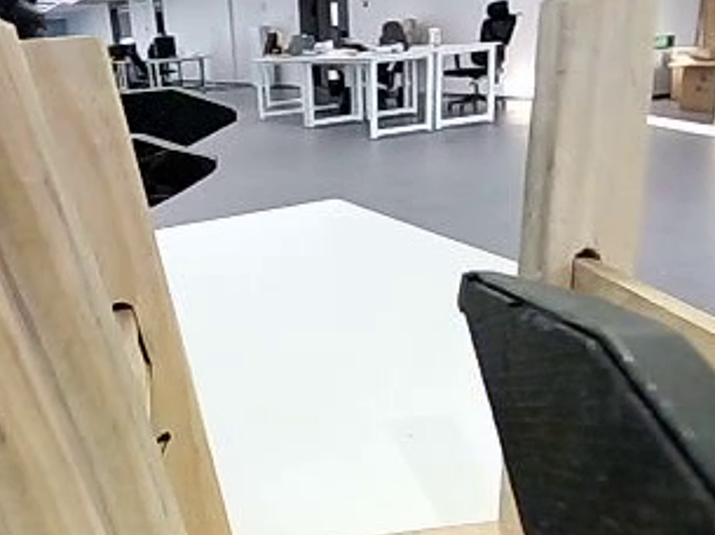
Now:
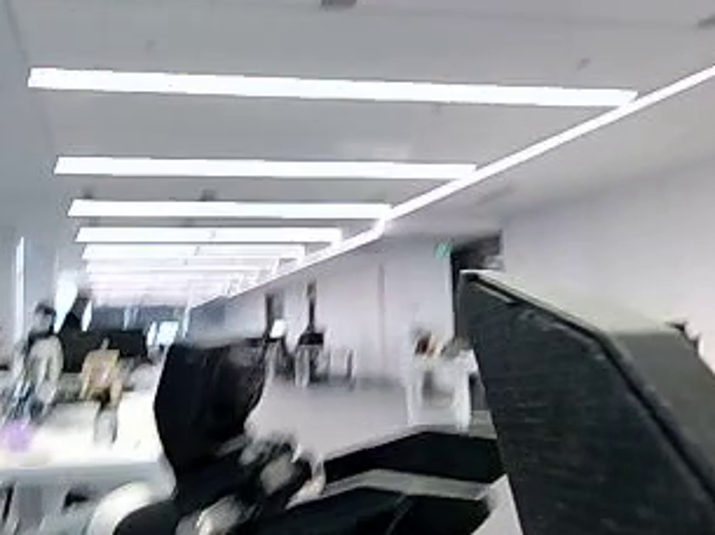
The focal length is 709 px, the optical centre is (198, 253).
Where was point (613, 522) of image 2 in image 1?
on the gripper
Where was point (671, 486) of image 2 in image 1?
on the gripper
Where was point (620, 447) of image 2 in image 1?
on the gripper
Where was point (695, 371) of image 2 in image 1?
on the gripper
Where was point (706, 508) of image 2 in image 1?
on the gripper
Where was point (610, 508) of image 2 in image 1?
on the gripper
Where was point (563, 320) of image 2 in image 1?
on the gripper
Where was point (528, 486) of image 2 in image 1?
on the gripper
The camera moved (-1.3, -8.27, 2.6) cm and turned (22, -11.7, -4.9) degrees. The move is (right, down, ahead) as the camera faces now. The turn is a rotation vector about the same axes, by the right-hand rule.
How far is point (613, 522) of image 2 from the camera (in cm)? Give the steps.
In image 1: it moves with the camera, so can't triangulate
Depth by eye ~ 6.8 cm
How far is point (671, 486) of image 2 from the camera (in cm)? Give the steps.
In image 1: it moves with the camera, so can't triangulate
Depth by eye ~ 6.2 cm
